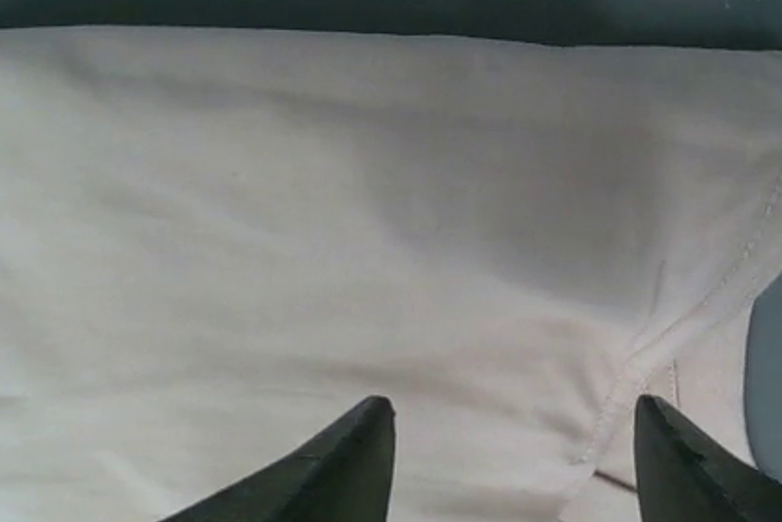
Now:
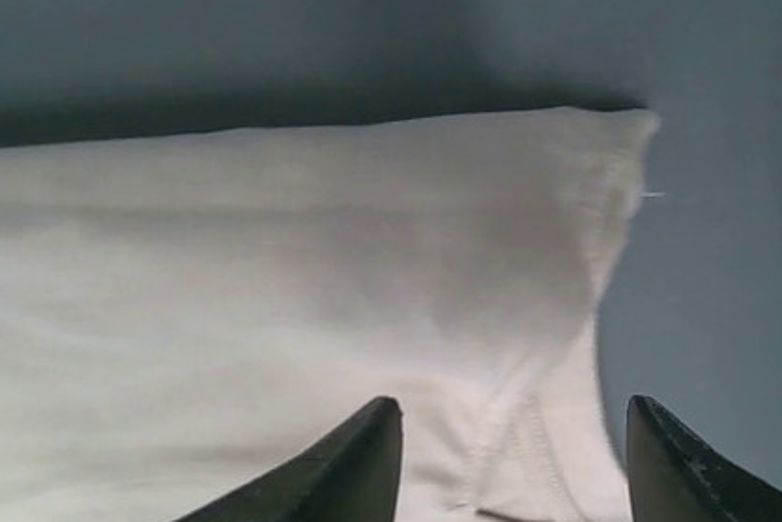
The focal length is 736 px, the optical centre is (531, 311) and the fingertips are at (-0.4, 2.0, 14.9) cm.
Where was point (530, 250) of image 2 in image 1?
[717, 197]
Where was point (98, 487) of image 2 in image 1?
[228, 387]
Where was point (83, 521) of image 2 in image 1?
[208, 419]
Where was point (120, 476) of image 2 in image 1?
[251, 379]
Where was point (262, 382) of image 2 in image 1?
[410, 300]
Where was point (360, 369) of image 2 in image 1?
[508, 301]
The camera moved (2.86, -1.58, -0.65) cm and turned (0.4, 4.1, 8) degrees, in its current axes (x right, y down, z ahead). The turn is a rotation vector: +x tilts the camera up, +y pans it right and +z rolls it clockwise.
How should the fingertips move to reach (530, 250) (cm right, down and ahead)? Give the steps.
Same point in image 1: (717, 197)
Lens distortion: small
Without the rotation = (717, 197) rotated by (-0.4, -4.1, -8) degrees = (645, 183)
Parallax in x = 645 - 530 = 115 px
Pixels from centre = 645 - 531 = 114 px
Depth = (focal length * move right - pixels from centre * move ahead) / parallax = (736 * 2.86 - 114 * (-0.65)) / 115 = (2104.96 - (-74.1)) / 115 = 2179.06 / 115 = 18.9 cm
Right of the camera = (x - centre x) * depth / focal length = (530 - 531) * 18.9 / 736 = 0.0 cm
Down from the camera = (y - centre y) * depth / focal length = (250 - 311) * 18.9 / 736 = -1.6 cm
From the fingertips = (right, down, depth) - fingertips = (0.0, -1.6, 18.9) - (-0.4, 2.0, 14.9) = (0.4, -3.6, 4.0) cm
Is that point where the fingertips would close? no
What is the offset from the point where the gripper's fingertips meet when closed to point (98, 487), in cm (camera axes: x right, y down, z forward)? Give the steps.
Same point in image 1: (228, 387)
Lens distortion: small
Without the rotation = (228, 387) rotated by (-0.4, -4.1, -8) degrees = (179, 441)
Parallax in x = 179 - 98 = 81 px
Pixels from centre = 179 - 531 = -352 px
Depth = (focal length * move right - pixels from centre * move ahead) / parallax = (736 * 2.86 - (-352) * (-0.65)) / 81 = (2104.96 - 228.8) / 81 = 1876.16 / 81 = 23.2 cm
Right of the camera: about -13.9 cm
Down from the camera: about 5.6 cm
From the fingertips = (right, down, depth) - fingertips = (-13.9, 5.6, 23.2) - (-0.4, 2.0, 14.9) = (-13.5, 3.6, 8.3) cm
Is that point where the fingertips would close? no
